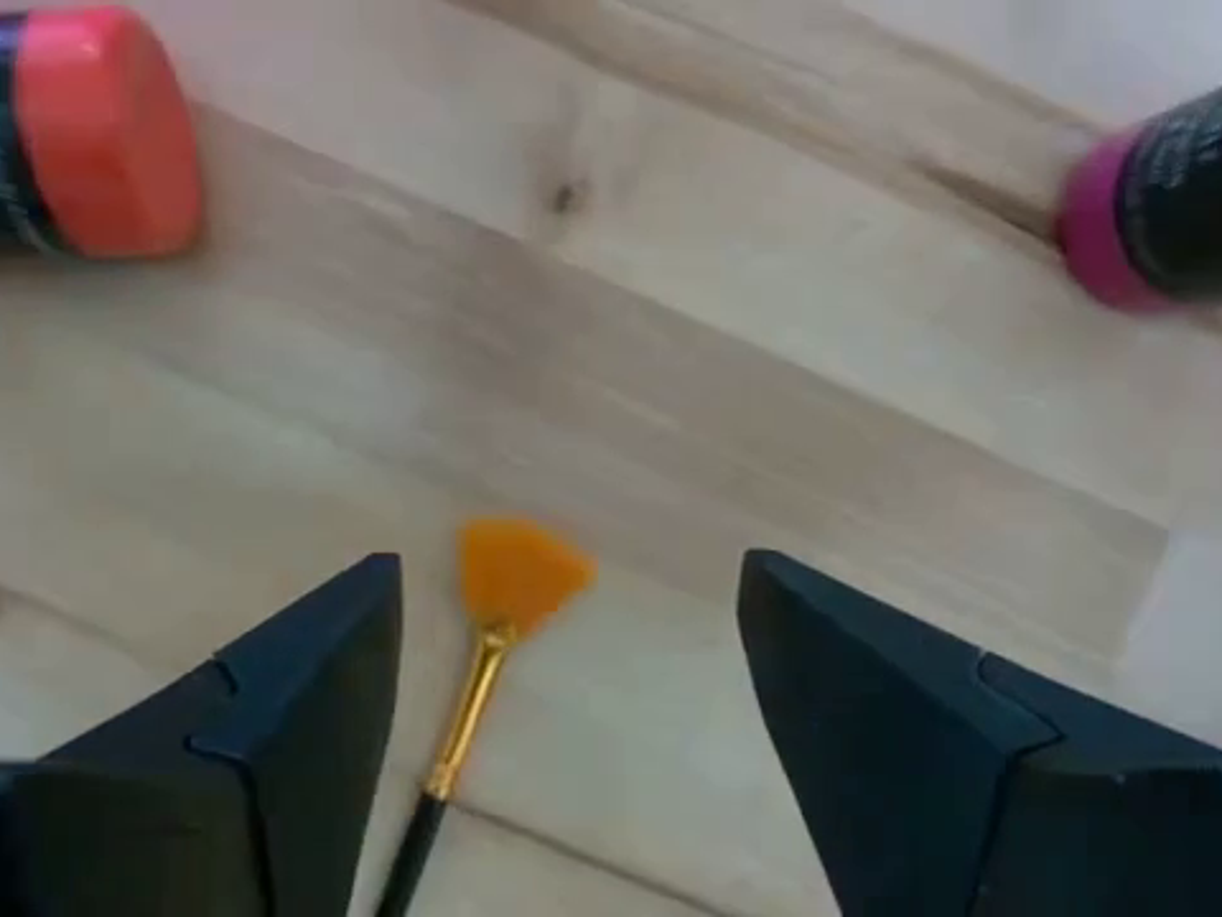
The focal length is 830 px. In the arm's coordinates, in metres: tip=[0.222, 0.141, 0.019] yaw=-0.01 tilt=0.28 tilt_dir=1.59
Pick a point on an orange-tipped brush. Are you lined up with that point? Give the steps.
Orange-tipped brush: at (525, 571)
Spot straight below the gripper: (576, 548)
Gap right in the image ≈ -0.009 m
Gap up in the image ≈ -0.004 m
Image right, in the arm's axes = (cos(yaw), sin(yaw)) = (cos(-0.01), sin(-0.01)) = (1.000, -0.010)
Image up, in the arm's axes = (-sin(yaw), cos(yaw)) = (0.010, 1.000)
Move = gap right × image right + gap up × image up = -0.009 × (1.000, -0.010) + (-0.004) × (0.010, 1.000) = (-0.009, -0.004) m
Target = tip + move = (0.222, 0.141) + (-0.009, -0.004) = (0.213, 0.137) m
Distance to move = √((-0.009)² + (-0.004)²) = 0.010 m
Lined up (within 0.02 m)? 0.010 < 0.02, so yes
